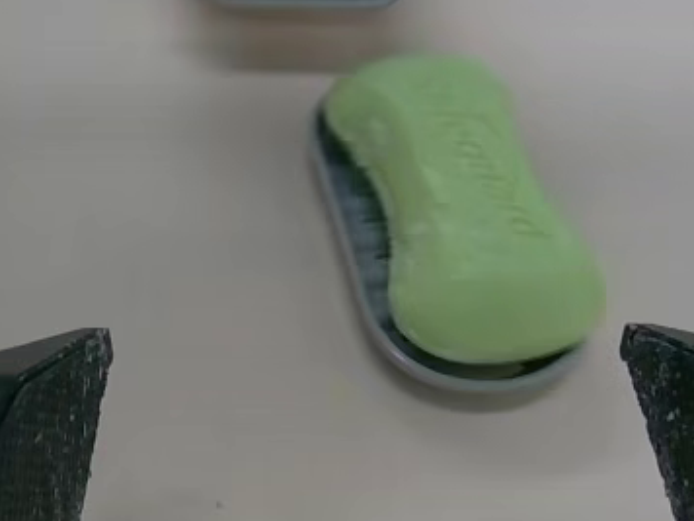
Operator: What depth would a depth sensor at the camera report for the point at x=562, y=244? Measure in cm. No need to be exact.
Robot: 18 cm
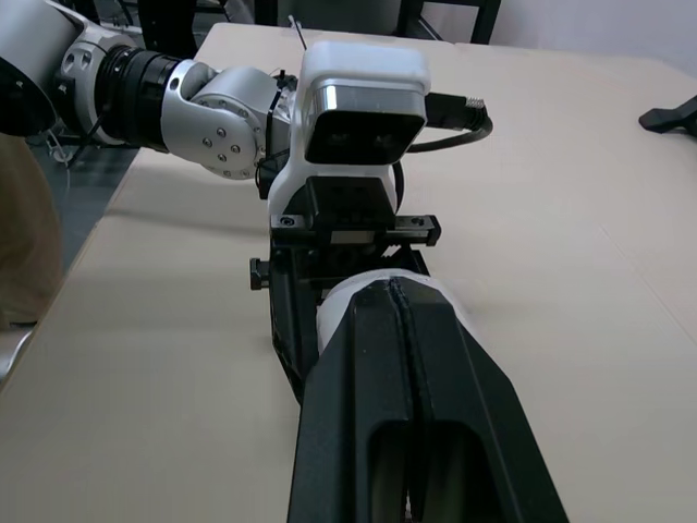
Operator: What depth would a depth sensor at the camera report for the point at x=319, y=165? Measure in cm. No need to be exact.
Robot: 17 cm
